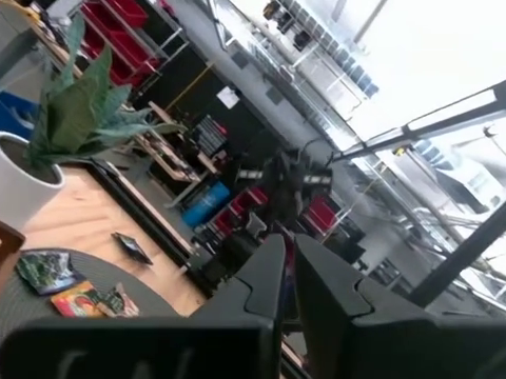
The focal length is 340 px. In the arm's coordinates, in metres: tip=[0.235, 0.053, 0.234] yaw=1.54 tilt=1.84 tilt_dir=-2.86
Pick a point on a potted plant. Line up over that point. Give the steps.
Potted plant: pixel (6, 180)
Going straight down, the gripper lands: below the picture
Gap right in the picture ~ -0.232 m
Gap up in the picture ~ 0.258 m
Picture right, in the arm's axes = (cos(yaw), sin(yaw)) = (cos(1.54), sin(1.54)) = (0.031, 1.000)
Picture up, in the arm's axes = (-sin(yaw), cos(yaw)) = (-1.000, 0.031)
Move = gap right * picture right + gap up * picture up = -0.232 * (0.031, 1.000) + 0.258 * (-1.000, 0.031) = (-0.265, -0.224) m
Target = tip + move = (0.235, 0.053) + (-0.265, -0.224) = (-0.030, -0.171) m
Length of the move = sqrt((-0.265)**2 + (-0.224)**2) = 0.347 m
Already lined up (within 0.02 m)? 0.347 >= 0.02, so no
